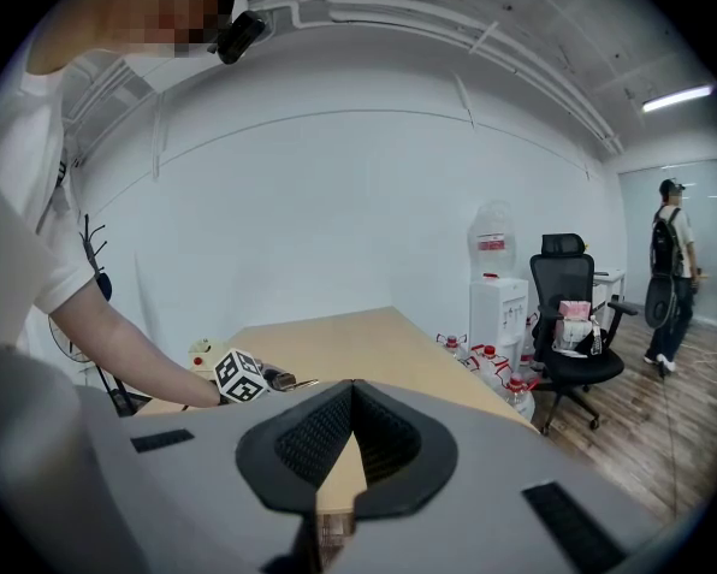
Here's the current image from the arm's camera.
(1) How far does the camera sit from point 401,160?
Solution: 108.2cm
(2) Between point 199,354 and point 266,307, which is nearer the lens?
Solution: Point 199,354
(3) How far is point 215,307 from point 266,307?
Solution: 39.4cm
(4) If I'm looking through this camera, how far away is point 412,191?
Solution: 111.7cm
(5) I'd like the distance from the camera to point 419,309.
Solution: 121.1cm
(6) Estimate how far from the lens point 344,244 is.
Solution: 111.3cm
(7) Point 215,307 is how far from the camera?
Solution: 106.3cm
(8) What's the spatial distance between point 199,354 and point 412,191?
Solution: 144.6cm
